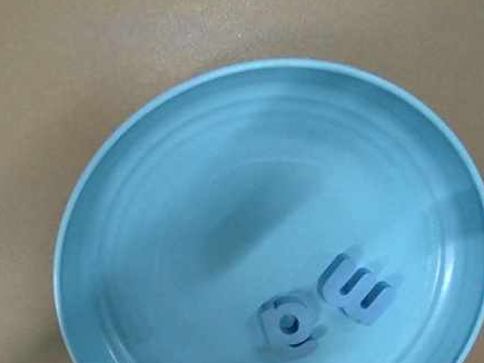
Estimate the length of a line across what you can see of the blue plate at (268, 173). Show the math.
Physical size ≈ 19.4 cm
Opposite edges: (75, 362), (473, 164)
Size in pixels = √((473 − 75)² + (362 − 164)²) = 445 px
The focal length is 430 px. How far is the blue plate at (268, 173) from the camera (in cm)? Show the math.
Depth = focal length × physical size ÷ size in pixels = 430 × 19.4 ÷ 445 = 18.7 cm
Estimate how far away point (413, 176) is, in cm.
19.8
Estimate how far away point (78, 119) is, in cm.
18.7
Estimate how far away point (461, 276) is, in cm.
20.7
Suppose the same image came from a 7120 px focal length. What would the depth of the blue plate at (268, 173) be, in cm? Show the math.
Depth = focal length × physical size ÷ size in pixels = 7120 × 19.4 ÷ 445 = 310.4 cm
